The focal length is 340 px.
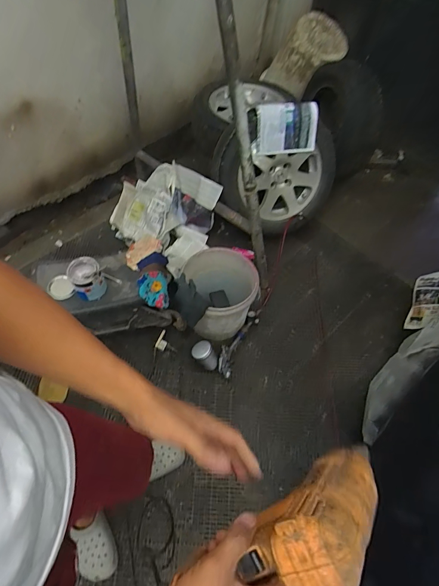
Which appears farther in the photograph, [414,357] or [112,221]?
[112,221]

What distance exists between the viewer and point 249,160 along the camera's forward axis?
1225 mm

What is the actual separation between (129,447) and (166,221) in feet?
3.55

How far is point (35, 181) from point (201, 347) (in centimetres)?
117.9

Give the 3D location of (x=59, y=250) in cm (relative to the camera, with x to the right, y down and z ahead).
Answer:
(-77.8, -20.7, 167.0)

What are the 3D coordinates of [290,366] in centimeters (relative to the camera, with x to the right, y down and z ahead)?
(29.7, 30.5, 143.5)

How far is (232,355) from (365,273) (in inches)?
31.17

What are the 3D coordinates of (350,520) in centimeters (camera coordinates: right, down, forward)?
(11.0, 19.1, 28.8)

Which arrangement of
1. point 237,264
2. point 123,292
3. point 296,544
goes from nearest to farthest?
1. point 296,544
2. point 123,292
3. point 237,264

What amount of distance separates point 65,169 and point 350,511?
185.4cm

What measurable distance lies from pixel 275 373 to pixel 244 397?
0.540 feet

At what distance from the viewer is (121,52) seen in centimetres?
144.7

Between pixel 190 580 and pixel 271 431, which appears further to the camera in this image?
pixel 271 431

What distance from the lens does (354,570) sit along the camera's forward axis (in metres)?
0.26

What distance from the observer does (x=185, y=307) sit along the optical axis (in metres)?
1.22

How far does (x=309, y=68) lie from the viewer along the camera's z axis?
1.72 metres

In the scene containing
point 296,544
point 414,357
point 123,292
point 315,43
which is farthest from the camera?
point 315,43

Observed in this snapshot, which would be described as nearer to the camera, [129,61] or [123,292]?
[123,292]

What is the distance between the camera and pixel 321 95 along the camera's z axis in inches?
69.49

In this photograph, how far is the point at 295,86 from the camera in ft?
6.21

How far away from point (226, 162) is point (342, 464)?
1262 millimetres

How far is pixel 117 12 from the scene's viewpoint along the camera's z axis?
1.37m

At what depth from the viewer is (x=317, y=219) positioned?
1.69 meters
